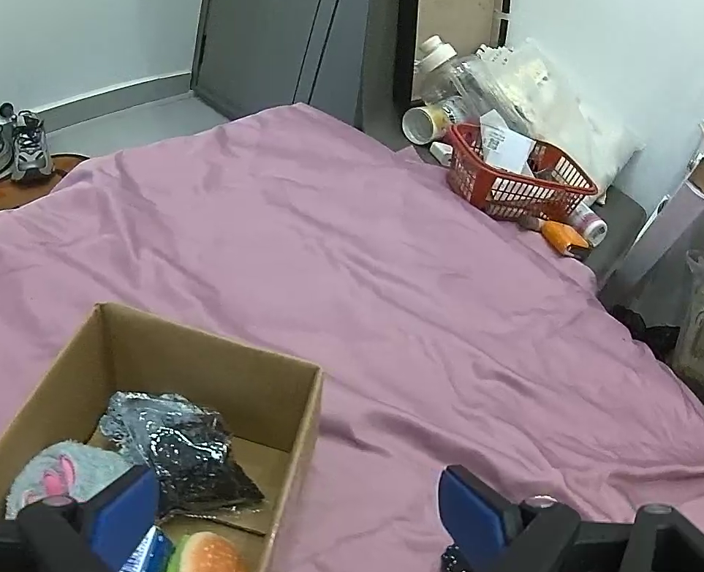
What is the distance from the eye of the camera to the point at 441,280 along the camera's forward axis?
545mm

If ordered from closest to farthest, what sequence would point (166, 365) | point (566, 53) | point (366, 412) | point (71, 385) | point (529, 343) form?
point (71, 385) → point (166, 365) → point (366, 412) → point (529, 343) → point (566, 53)

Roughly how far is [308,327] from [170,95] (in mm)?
1426

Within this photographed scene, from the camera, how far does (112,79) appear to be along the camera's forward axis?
4.624 ft

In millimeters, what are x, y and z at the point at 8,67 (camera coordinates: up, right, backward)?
(593, -858, -1120)

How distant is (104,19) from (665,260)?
1478 millimetres

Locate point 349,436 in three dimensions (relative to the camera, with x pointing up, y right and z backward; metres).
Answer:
(-0.107, -0.001, -0.379)

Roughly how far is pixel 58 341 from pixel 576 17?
1.008 metres

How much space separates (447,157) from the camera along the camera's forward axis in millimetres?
806

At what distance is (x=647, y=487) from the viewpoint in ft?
1.387

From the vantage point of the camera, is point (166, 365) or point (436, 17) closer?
point (166, 365)

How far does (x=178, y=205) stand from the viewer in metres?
0.524

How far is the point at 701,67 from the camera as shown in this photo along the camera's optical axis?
768 mm

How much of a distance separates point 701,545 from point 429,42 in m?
0.810

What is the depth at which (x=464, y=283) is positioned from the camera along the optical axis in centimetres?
55.3

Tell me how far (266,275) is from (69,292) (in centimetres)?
17.5

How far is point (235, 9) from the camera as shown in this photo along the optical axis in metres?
1.423

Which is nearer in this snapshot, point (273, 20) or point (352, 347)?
point (352, 347)

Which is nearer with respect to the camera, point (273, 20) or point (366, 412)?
point (366, 412)

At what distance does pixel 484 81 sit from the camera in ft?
2.566

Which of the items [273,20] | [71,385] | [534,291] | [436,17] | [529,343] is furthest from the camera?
[273,20]

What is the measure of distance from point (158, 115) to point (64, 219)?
3.892 ft

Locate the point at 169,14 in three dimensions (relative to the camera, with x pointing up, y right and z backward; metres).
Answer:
(0.819, -0.516, -1.411)
